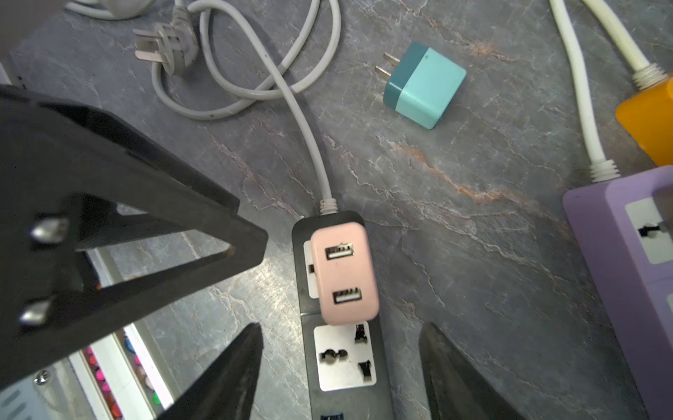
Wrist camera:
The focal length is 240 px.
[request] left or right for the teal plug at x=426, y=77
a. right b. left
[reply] a. right
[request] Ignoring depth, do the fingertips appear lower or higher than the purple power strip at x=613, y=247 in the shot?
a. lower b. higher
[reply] a. lower
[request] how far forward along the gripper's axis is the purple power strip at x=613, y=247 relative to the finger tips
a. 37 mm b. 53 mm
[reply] b. 53 mm
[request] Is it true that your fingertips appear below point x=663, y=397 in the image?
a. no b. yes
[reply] a. no
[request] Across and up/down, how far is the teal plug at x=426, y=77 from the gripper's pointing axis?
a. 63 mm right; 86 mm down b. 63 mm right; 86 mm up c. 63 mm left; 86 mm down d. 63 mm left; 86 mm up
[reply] b. 63 mm right; 86 mm up
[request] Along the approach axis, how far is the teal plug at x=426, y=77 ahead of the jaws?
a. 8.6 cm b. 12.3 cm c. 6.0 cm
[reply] b. 12.3 cm
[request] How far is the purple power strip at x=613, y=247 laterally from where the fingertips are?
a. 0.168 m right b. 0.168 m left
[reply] a. 0.168 m right
